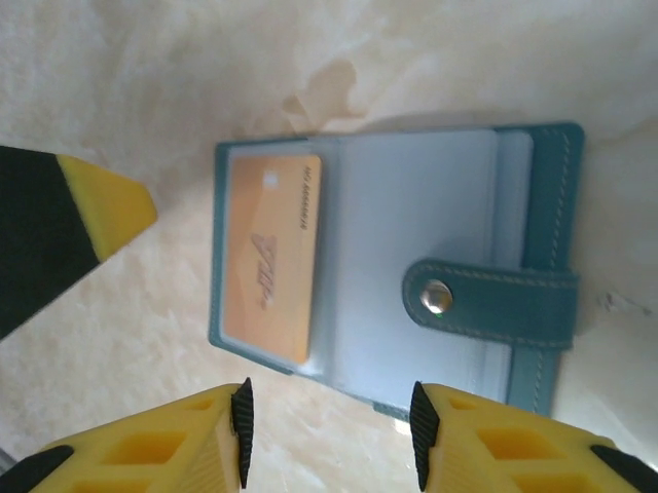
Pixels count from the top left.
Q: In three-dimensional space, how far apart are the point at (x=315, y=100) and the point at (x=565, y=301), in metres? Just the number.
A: 0.123
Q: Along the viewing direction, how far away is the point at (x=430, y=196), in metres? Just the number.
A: 0.134
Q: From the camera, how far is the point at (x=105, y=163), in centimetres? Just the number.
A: 29.1
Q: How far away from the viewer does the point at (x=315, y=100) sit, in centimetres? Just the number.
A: 17.2
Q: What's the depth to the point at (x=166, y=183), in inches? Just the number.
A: 9.6
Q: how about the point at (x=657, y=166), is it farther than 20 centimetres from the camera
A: No.
